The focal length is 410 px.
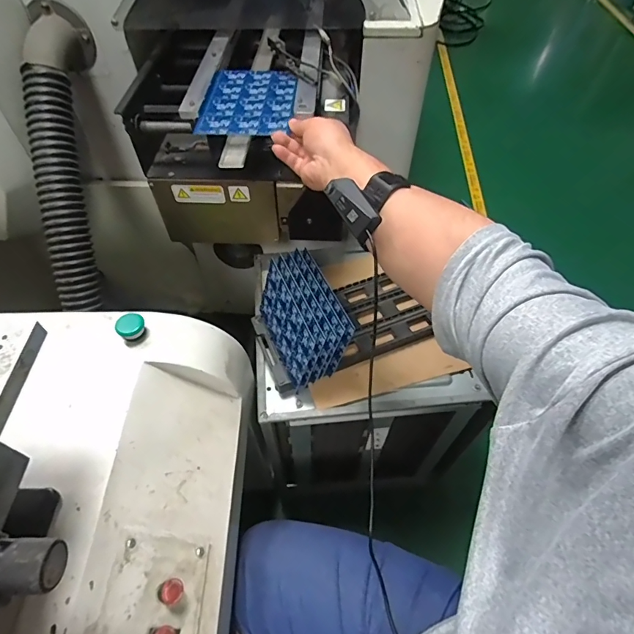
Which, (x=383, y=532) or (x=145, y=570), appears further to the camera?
(x=383, y=532)

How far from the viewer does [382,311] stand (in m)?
0.817

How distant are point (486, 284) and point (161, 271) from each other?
107.6 centimetres

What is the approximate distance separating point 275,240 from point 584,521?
76.2 centimetres

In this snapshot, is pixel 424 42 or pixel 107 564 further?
pixel 424 42

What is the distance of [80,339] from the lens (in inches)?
22.41

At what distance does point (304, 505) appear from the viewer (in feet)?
3.772

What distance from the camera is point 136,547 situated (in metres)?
0.447

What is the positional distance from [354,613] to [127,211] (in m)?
1.006

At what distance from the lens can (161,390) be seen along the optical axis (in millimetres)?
552

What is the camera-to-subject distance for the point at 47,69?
2.305ft

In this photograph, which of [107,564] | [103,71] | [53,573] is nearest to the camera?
[53,573]

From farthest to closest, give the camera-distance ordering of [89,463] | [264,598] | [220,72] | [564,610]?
[220,72] > [264,598] > [89,463] > [564,610]

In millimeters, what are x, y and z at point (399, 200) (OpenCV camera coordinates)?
(85, -121, 431)

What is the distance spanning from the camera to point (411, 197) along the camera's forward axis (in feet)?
1.408

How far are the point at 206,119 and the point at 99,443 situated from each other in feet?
1.522

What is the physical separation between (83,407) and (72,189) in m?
0.442

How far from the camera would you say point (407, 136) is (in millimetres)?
861

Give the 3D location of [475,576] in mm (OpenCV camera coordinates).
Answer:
(118, 193, 311)

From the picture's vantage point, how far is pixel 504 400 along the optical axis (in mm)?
299

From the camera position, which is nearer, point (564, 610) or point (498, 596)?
point (564, 610)

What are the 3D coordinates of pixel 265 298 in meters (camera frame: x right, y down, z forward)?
(-0.097, -0.035, 0.773)

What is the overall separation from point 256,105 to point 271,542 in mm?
650
